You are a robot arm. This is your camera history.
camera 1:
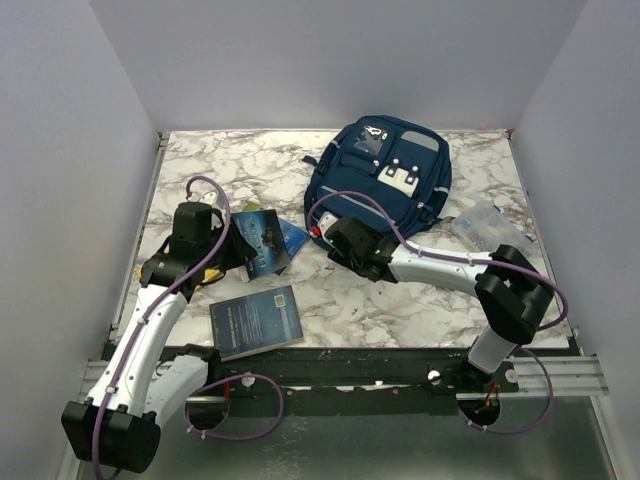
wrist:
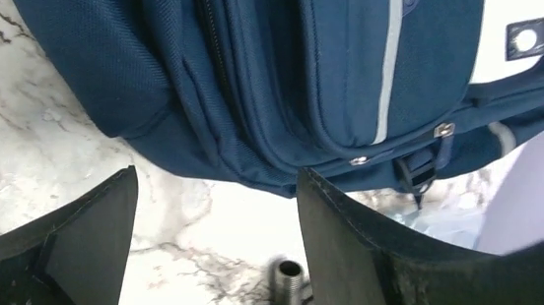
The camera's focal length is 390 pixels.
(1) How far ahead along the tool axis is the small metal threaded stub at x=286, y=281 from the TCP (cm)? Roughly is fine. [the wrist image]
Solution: 1 cm
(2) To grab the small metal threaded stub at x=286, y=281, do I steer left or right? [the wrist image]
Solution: right
